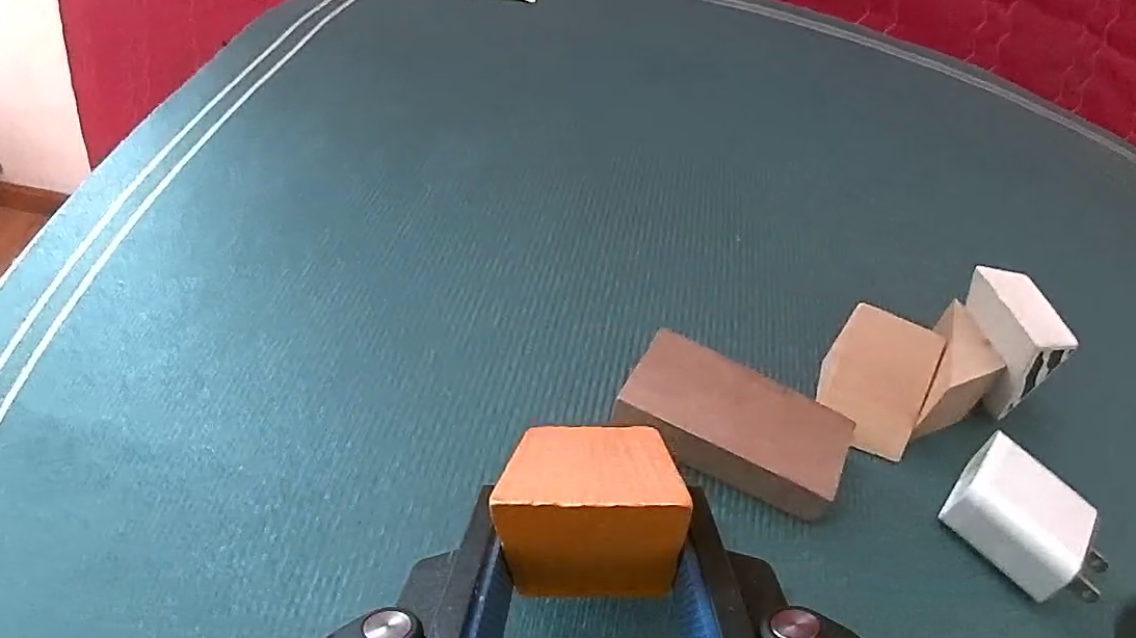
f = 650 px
Input: Suppose a person claims the white charger is farther from the lens than the orange block at pixel x=591, y=509. Is that person right or wrong?
Output: right
Input: From the camera's view, can you rule out the white charger being to the right of the orange block at pixel x=591, y=509?
Output: no
Input: Would the horizontal pixel coordinate of the centre be larger than that of the white charger?
Output: no
Input: Which of the white charger or the orange block at pixel x=591, y=509 could the wrist camera touch with a longer straight move?
Output: the white charger
